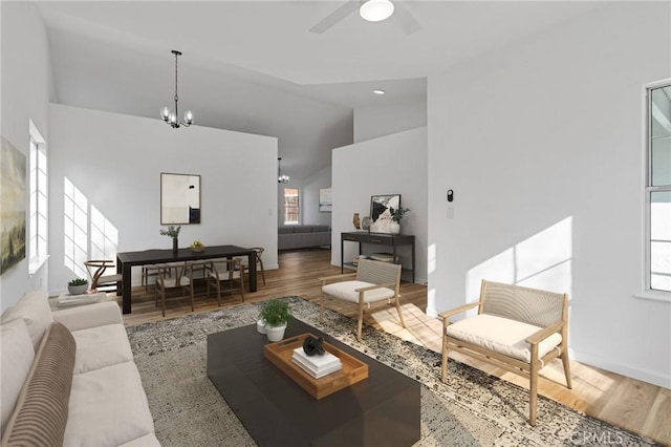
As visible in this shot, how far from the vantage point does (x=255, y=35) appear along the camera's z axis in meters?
3.10

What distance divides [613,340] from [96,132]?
6.94 meters

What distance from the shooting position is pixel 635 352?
259cm

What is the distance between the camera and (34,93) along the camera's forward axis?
3486 mm

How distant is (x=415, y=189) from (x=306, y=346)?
4.59 meters

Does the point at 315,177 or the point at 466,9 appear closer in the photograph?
the point at 466,9

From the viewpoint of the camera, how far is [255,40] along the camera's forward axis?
10.5 ft

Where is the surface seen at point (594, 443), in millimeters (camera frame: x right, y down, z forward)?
(1454, 1231, 1886)

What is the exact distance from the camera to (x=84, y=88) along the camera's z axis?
6.10 metres

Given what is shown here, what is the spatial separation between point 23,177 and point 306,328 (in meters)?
2.81

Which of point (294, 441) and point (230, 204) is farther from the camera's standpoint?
point (230, 204)

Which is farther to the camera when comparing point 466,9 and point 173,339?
point 173,339

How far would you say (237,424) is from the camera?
6.83ft

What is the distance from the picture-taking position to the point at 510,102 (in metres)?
3.31

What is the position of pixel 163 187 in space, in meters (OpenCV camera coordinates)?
(-3.02, -0.63, 5.90)

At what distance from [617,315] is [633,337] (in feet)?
0.59

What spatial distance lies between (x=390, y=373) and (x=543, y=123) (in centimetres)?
261

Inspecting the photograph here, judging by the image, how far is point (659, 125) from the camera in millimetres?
2553

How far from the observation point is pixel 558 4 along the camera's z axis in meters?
2.69

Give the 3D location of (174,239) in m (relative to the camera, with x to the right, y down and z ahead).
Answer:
(-2.40, 0.24, 5.03)

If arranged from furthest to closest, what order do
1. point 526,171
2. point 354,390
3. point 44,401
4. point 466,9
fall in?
point 526,171, point 466,9, point 354,390, point 44,401

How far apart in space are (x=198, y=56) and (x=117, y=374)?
16.1ft

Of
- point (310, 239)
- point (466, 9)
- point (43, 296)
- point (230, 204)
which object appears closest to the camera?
point (43, 296)
